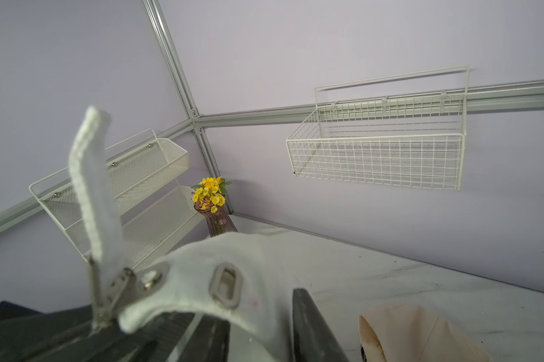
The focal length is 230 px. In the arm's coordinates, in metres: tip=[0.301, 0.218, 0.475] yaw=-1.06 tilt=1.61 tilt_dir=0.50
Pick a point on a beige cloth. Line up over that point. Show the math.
Beige cloth: pixel (411, 337)
Where the gripper would land: (260, 301)
Offset right in the image ≈ 0.162 m
Offset up in the image ≈ 0.180 m, ignoring height (the point only appears below the landing spot because of the viewpoint)
Image right, in the arm's axes = (cos(yaw), sin(yaw)) = (cos(-1.06), sin(-1.06)) = (0.489, -0.872)
Image up, in the arm's axes = (-sin(yaw), cos(yaw)) = (0.872, 0.489)
Move = offset right × image right + offset up × image up = 0.162 × (0.489, -0.872) + 0.180 × (0.872, 0.489) = (0.236, -0.053) m
Target = tip + move = (0.301, 0.218) + (0.236, -0.053) = (0.537, 0.165) m
Length of the move = √(0.236² + (-0.053)²) = 0.242 m
Already lined up (within 0.02 m)? 0.242 ≥ 0.02, so no
